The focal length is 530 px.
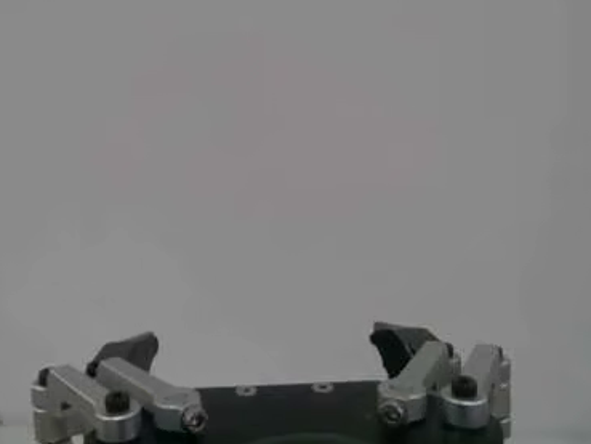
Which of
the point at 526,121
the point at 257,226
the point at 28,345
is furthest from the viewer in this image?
the point at 28,345

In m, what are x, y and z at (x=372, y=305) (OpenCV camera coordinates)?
(0.073, 0.080, 0.523)

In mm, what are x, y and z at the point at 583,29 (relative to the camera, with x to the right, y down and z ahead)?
(232, -156, 450)

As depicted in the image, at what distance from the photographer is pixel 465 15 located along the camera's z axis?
1.499ft

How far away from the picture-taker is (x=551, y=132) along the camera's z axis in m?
0.470

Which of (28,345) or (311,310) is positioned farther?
(28,345)

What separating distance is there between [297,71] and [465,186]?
0.600ft

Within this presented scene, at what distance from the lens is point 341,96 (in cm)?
48.4

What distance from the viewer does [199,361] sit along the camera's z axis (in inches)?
21.99

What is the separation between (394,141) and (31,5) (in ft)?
1.264

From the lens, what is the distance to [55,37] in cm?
50.6

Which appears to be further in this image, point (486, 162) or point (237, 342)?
point (237, 342)

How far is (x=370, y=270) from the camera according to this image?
516 millimetres

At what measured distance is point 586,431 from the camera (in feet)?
1.715

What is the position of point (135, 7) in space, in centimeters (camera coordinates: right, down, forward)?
(-15.4, -20.6, 49.0)

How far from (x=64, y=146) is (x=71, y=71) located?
7.7 cm

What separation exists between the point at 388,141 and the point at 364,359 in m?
0.215

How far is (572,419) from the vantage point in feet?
1.713

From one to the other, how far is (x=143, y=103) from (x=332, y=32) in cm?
19.3

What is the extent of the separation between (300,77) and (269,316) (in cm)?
23.6

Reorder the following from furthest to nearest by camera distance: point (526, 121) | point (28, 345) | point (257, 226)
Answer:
point (28, 345), point (257, 226), point (526, 121)

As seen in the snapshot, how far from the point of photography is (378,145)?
0.489 metres

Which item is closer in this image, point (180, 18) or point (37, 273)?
point (180, 18)
